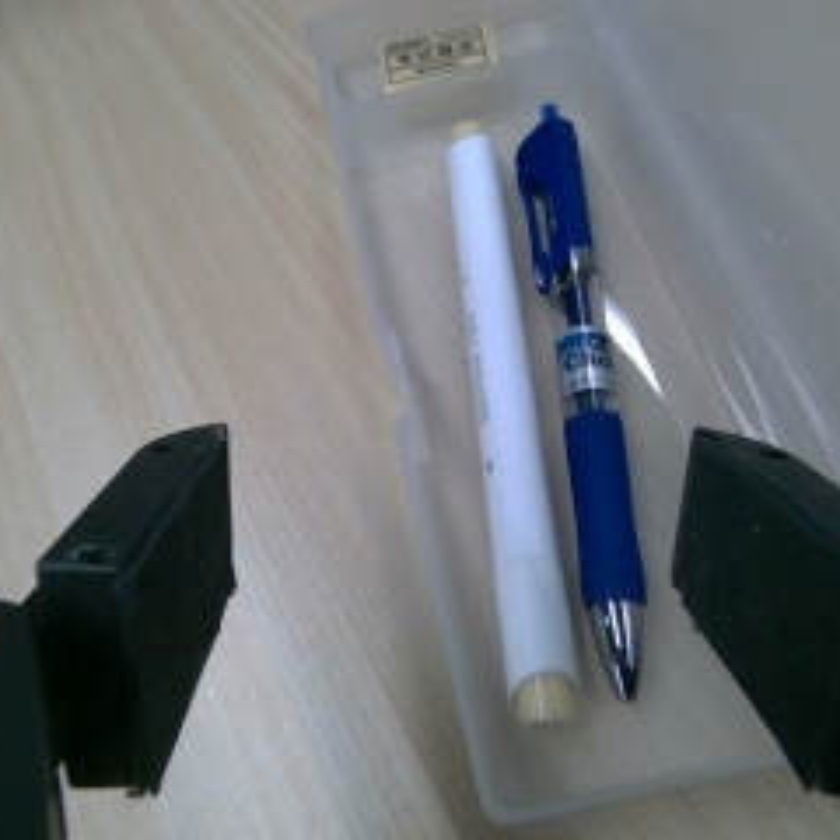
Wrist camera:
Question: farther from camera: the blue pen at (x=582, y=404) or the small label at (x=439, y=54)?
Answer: The small label.

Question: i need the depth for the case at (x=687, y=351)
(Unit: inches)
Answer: Roughly 6.7 in from the viewpoint.

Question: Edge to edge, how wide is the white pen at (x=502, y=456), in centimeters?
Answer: Approximately 1.2 cm.

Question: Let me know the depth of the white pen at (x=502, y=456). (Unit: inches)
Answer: It's 6.0 in away.

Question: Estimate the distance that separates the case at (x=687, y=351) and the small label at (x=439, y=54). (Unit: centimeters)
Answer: Close to 11.0 cm.

